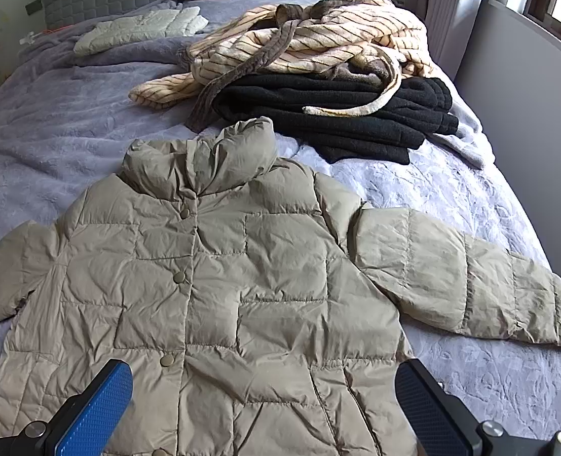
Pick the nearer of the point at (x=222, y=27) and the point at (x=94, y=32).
point at (x=222, y=27)
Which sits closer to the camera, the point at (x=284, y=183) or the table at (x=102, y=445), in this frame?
no table in view
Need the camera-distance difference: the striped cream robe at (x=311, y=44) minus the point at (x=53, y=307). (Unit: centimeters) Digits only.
20
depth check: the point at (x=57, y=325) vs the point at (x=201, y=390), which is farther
point at (x=57, y=325)
